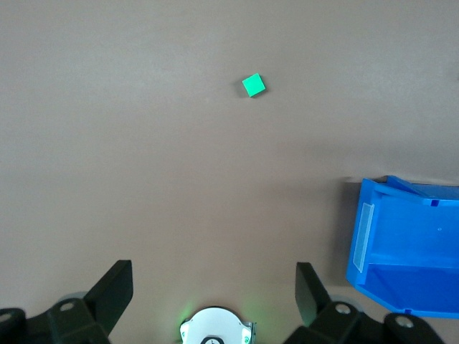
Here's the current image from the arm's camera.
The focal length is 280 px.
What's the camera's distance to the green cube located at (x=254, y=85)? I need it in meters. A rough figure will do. 0.55 m
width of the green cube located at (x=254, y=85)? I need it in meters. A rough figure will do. 0.04 m
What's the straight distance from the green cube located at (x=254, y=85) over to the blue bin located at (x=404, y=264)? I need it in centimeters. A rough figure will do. 53 cm
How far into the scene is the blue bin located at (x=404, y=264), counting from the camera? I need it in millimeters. 642 mm
